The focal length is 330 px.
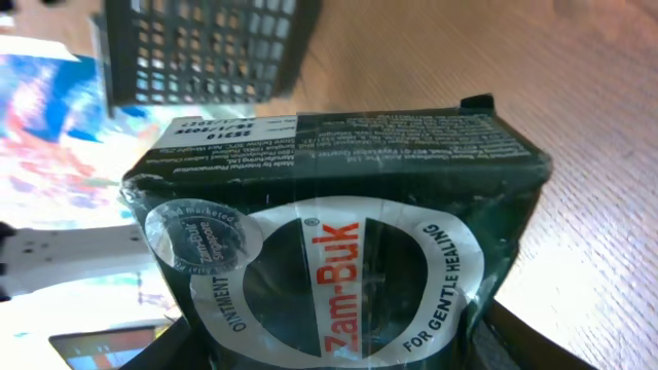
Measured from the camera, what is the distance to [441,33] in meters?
0.287

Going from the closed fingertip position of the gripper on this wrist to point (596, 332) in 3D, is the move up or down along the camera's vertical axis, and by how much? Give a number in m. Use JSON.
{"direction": "down", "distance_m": 0.048}

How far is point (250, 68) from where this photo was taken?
1.709 ft

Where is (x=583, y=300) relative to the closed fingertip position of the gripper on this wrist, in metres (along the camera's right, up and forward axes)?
(0.148, -0.033, 0.095)

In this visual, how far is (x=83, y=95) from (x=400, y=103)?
2.721 ft

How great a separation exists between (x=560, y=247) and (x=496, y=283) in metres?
0.183

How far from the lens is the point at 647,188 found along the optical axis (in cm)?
16.6

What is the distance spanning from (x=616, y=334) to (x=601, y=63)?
14.8 centimetres

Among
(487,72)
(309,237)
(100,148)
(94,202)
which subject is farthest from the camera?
(94,202)

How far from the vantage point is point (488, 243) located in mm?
54

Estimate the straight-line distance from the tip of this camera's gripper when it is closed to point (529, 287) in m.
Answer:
0.185

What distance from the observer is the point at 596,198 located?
18.5 cm

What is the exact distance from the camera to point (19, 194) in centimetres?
96.1

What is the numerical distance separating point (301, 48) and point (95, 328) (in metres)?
1.693

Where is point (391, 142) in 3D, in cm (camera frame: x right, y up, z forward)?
(1.1, 0.7, 5.5)

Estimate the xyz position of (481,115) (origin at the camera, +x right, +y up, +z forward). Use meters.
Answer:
(0.029, 0.013, 0.062)

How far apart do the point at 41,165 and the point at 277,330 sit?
115.1cm

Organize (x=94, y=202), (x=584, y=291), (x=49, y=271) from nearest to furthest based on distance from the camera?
(x=584, y=291) < (x=49, y=271) < (x=94, y=202)

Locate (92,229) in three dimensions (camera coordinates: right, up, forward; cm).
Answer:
(-29.3, -5.8, 41.4)

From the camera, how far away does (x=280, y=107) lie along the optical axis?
64.5 centimetres

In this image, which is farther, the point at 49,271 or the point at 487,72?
the point at 49,271

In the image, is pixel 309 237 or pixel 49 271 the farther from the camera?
pixel 49 271

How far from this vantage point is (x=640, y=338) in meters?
0.169

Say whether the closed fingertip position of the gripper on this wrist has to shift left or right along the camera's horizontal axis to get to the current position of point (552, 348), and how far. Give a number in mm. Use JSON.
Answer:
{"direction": "right", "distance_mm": 39}

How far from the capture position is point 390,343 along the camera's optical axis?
67 mm

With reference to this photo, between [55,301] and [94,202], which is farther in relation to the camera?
[55,301]

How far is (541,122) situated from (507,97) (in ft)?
0.106
